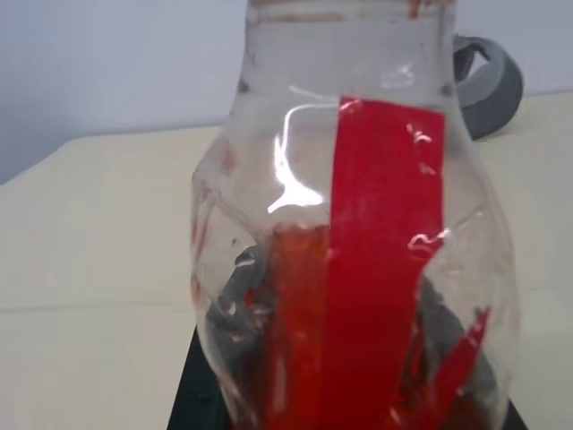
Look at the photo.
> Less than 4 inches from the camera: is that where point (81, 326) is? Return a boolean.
False
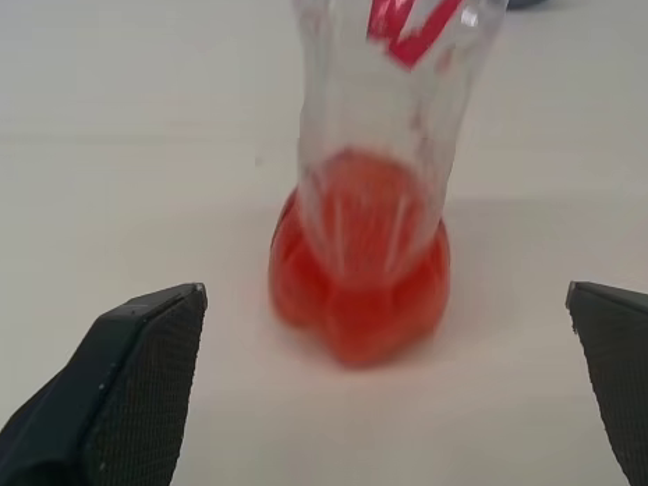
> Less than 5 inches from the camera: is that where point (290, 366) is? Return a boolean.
False
